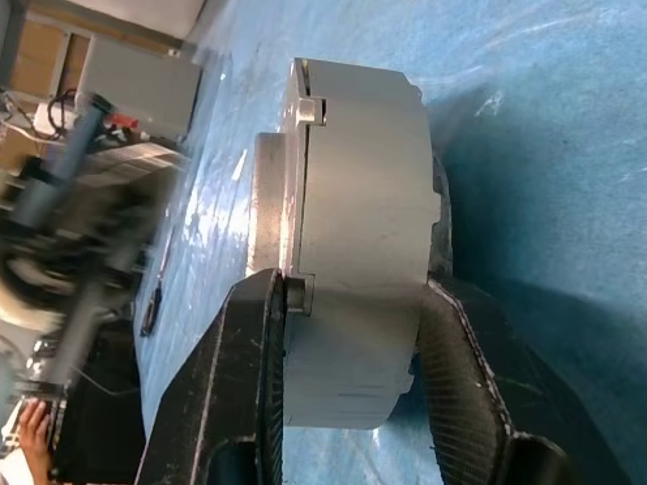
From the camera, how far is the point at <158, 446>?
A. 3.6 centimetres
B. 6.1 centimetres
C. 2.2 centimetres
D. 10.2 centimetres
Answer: B. 6.1 centimetres
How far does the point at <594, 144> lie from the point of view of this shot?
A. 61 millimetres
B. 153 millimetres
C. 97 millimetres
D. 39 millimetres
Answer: C. 97 millimetres
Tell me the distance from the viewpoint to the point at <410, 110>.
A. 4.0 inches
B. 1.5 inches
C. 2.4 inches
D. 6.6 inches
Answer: A. 4.0 inches
